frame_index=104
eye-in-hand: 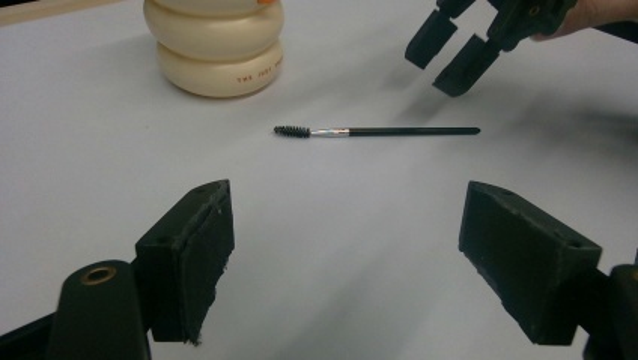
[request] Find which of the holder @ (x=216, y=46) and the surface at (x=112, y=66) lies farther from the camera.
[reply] The surface at (x=112, y=66)
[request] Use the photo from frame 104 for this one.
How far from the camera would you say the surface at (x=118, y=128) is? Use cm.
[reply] 23.7 centimetres
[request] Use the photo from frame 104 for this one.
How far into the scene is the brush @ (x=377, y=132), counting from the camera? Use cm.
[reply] 26.4 centimetres
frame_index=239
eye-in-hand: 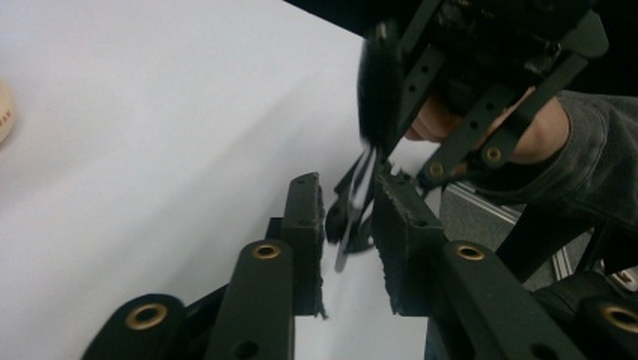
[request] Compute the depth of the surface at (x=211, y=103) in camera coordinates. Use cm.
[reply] 29.4 centimetres
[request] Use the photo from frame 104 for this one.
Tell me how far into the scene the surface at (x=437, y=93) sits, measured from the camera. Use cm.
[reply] 31.6 centimetres
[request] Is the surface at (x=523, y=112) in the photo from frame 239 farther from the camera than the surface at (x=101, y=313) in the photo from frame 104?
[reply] Yes
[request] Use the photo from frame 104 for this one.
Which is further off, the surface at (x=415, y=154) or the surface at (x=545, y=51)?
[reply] The surface at (x=545, y=51)
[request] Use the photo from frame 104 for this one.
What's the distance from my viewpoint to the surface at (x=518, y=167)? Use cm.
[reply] 26.3 centimetres
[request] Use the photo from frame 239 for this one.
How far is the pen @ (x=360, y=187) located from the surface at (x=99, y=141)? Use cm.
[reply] 21.1 centimetres
